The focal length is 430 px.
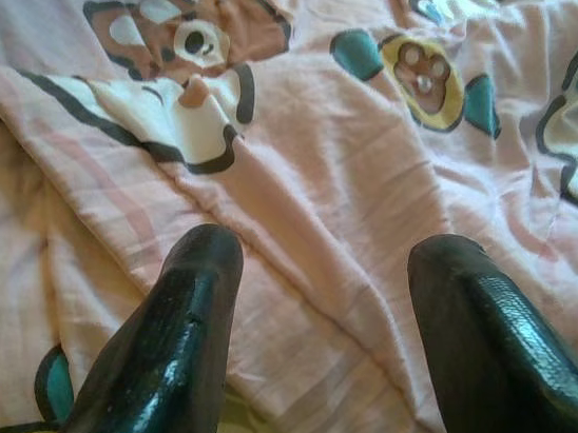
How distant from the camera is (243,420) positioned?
0.208m

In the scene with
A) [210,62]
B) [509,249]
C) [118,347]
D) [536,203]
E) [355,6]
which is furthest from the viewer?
[355,6]

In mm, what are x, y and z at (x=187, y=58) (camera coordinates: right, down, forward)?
(-86, -133, 361)

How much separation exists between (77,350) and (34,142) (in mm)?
92

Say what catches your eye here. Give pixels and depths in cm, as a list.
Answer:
- pink blanket [303,198]: 22.0 cm

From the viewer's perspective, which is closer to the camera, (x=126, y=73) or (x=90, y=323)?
(x=90, y=323)

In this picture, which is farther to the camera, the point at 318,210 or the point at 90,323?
the point at 318,210

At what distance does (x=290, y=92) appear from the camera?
257 millimetres

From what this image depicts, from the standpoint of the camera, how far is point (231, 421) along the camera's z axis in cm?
20.9

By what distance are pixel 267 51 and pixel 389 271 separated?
0.802 ft

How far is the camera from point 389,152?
23.6cm

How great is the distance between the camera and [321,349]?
0.194 m

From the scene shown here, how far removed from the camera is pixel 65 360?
0.550 feet

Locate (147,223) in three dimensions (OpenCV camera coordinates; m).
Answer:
(-0.065, 0.003, 0.196)

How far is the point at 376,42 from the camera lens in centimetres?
28.5

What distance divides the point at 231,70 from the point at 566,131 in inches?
10.33

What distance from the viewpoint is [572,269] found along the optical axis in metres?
0.242

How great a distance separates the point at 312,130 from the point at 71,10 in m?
0.222
